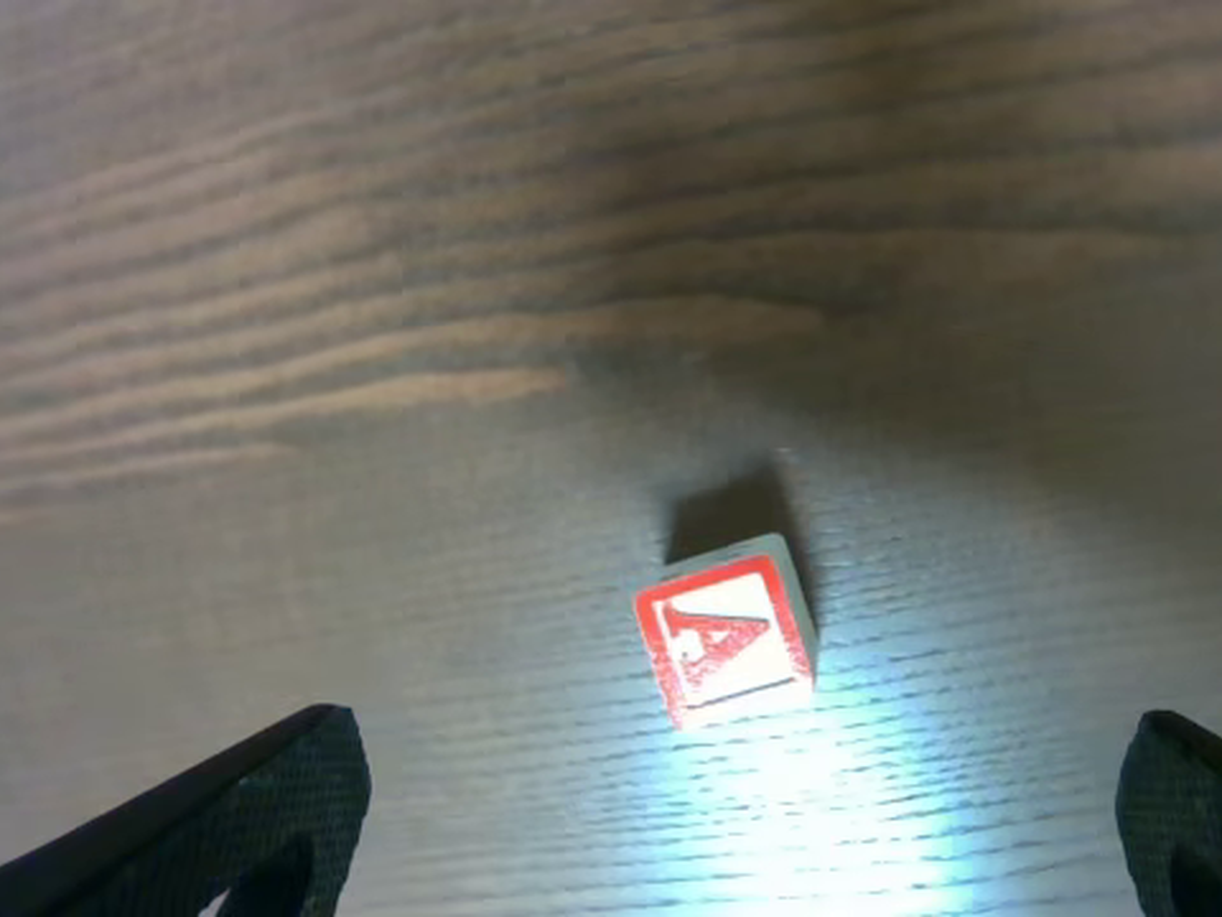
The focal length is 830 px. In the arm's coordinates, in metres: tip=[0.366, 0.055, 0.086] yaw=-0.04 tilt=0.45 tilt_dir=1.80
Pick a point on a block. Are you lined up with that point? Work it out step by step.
Block: at (724, 622)
Where the gripper would land: (772, 625)
Offset right in the picture ≈ -0.009 m
Offset up in the picture ≈ 0.001 m
Picture right, in the arm's axes = (cos(yaw), sin(yaw)) = (cos(-0.04), sin(-0.04)) = (0.999, -0.040)
Picture up, in the arm's axes = (-sin(yaw), cos(yaw)) = (0.040, 0.999)
Move = offset right × picture right + offset up × picture up = -0.009 × (0.999, -0.040) + 0.001 × (0.040, 0.999) = (-0.009, 0.001) m
Target = tip + move = (0.366, 0.055) + (-0.009, 0.001) = (0.357, 0.056) m
Length of the move = √((-0.009)² + 0.001²) = 0.009 m
Lined up (within 0.02 m)? 0.009 < 0.02, so yes
